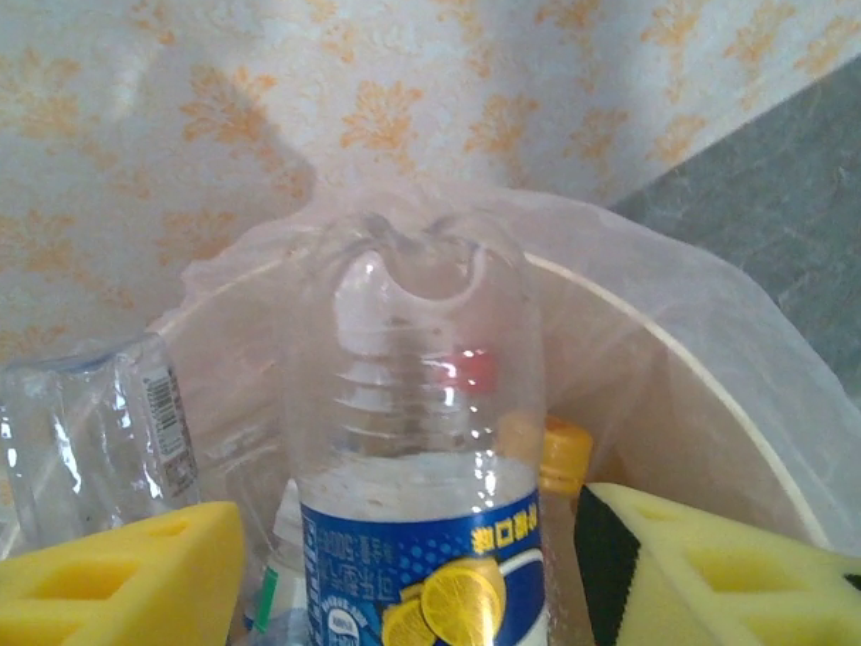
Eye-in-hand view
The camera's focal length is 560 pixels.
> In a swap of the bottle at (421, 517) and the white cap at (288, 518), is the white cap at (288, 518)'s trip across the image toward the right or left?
Right.
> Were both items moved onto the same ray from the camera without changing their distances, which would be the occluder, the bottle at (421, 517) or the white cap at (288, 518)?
The bottle.
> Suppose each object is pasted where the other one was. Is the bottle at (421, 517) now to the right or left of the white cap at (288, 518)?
Left.
